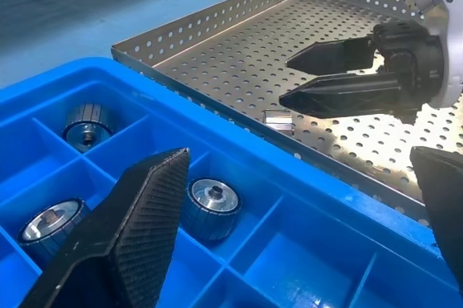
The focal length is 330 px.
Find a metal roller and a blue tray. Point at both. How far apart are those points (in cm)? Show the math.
Metal roller: pixel (212, 209), depth ≈ 18.9 cm
Blue tray: pixel (315, 254), depth ≈ 19.4 cm
Difference in the image plane ≈ 6.7 cm
Depth difference = 19.4 - 18.9 = 0.5 cm
Total distance = √(difference in the image plane² + depth difference²) = √(6.7² + 0.5²) = 6.7 cm
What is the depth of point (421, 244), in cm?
15.3
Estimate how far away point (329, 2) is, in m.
0.553
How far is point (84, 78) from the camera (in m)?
0.236
